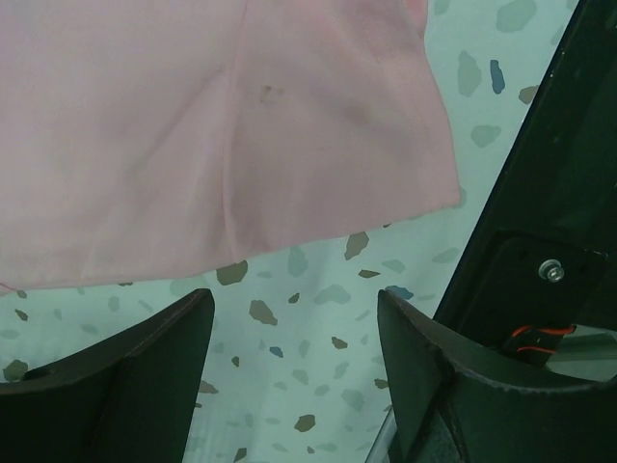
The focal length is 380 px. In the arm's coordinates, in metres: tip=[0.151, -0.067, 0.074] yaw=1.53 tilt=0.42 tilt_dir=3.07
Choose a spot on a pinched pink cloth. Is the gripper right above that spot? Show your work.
Pinched pink cloth: at (185, 137)
Where the gripper would land: (296, 229)
Error right in the image ~ -0.054 m
Error up in the image ~ 0.051 m
Image right, in the arm's axes = (cos(yaw), sin(yaw)) = (cos(1.53), sin(1.53)) = (0.041, 0.999)
Image up, in the arm's axes = (-sin(yaw), cos(yaw)) = (-0.999, 0.041)
Move = error right * image right + error up * image up = -0.054 * (0.041, 0.999) + 0.051 * (-0.999, 0.041) = (-0.053, -0.052) m
Target = tip + move = (0.151, -0.067) + (-0.053, -0.052) = (0.098, -0.119) m
Length of the move = sqrt((-0.053)**2 + (-0.052)**2) = 0.074 m
Lined up (within 0.02 m)? 0.074 >= 0.02, so no
